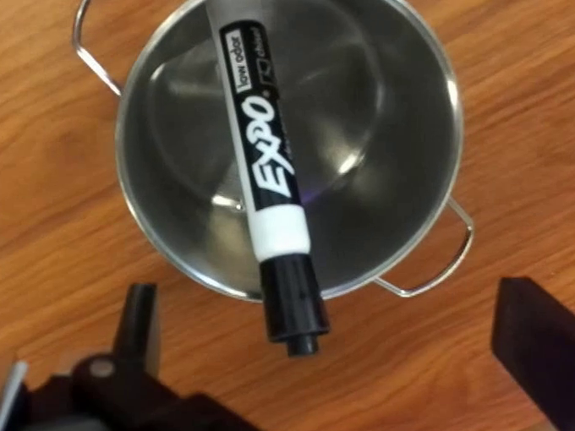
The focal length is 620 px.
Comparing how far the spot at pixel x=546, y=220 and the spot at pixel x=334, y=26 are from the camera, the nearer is the spot at pixel x=334, y=26.
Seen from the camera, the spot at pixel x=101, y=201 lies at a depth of 23.0 cm.
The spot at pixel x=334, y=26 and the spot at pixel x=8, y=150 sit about 12.4 cm from each other.
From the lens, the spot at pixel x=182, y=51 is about 20.8 cm away.
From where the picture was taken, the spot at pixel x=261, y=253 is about 16.3 cm away.
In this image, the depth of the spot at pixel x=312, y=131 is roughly 22.6 cm.
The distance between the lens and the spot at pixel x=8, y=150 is 21.9 cm.
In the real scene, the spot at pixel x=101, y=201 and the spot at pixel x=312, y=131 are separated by 8.3 cm, point to point.
